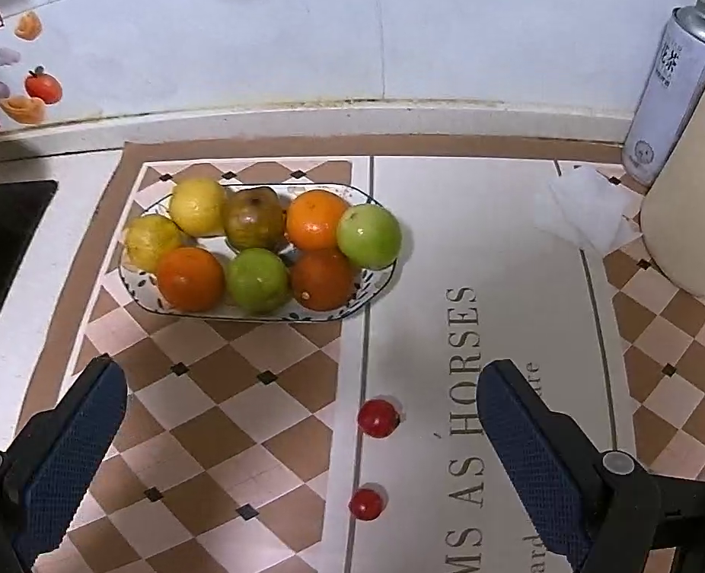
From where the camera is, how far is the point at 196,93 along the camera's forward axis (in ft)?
1.694

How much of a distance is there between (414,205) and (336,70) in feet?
0.579

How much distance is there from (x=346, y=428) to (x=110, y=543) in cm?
23.3

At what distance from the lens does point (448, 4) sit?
408 mm

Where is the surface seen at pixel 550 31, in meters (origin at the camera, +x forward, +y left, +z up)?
(0.423, -0.224, 0.266)

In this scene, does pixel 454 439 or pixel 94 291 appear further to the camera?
pixel 94 291

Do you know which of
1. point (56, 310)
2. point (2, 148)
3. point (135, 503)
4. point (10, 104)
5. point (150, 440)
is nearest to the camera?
point (135, 503)

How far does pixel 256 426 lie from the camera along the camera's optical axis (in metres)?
0.385

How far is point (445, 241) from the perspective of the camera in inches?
18.63

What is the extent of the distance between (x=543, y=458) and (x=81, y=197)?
61.0 cm

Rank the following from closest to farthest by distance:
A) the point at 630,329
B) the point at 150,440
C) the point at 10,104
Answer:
the point at 150,440, the point at 630,329, the point at 10,104

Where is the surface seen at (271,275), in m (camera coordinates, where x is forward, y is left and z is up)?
(0.398, 0.069, 0.009)

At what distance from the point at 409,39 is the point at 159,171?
0.344 meters

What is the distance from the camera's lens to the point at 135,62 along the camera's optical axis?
47.1 cm

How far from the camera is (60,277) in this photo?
46.9 cm

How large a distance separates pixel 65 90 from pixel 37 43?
82 millimetres

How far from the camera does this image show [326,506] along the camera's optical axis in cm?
34.9

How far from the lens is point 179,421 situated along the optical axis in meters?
0.386

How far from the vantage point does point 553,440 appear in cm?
8.3

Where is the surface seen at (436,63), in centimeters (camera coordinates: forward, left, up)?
(47.4, -9.9, 24.3)

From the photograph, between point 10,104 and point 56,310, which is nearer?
point 56,310

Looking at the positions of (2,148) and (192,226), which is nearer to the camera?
(192,226)

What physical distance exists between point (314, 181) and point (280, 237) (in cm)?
11.6
